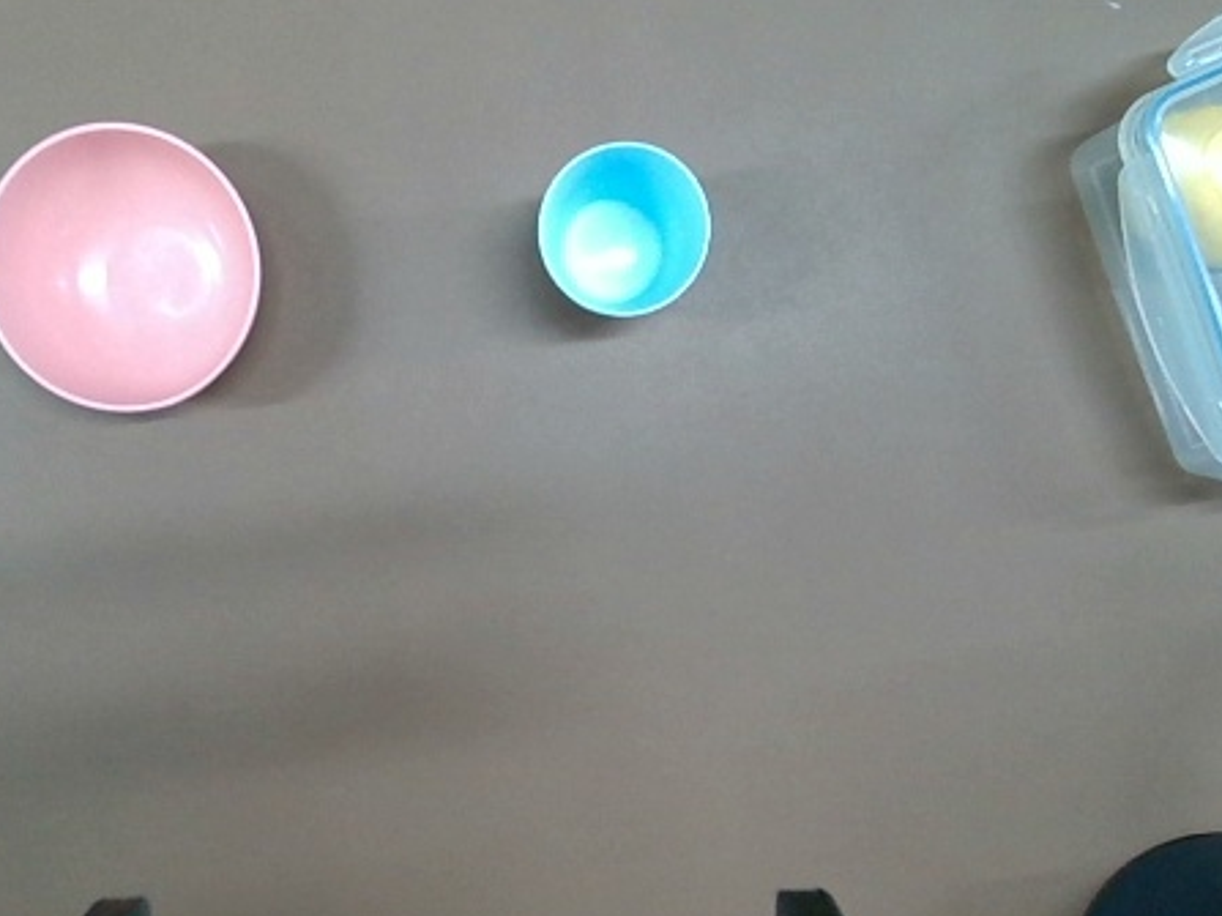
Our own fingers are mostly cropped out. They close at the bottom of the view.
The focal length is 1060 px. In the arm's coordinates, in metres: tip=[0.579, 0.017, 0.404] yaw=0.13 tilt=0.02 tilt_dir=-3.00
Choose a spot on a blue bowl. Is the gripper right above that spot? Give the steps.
Blue bowl: pixel (621, 214)
Where the gripper would land: (530, 544)
Error right in the image ≈ 0.048 m
Error up in the image ≈ 0.170 m
Image right, in the arm's axes = (cos(yaw), sin(yaw)) = (cos(0.13), sin(0.13)) = (0.992, 0.130)
Image up, in the arm's axes = (-sin(yaw), cos(yaw)) = (-0.130, 0.992)
Move = error right × image right + error up × image up = 0.048 × (0.992, 0.130) + 0.170 × (-0.130, 0.992) = (0.026, 0.175) m
Goal = tip + move = (0.579, 0.017) + (0.026, 0.175) = (0.605, 0.192) m
Distance to move = √(0.026² + 0.175²) = 0.177 m
Lined up (within 0.02 m)? 0.177 ≥ 0.02, so no
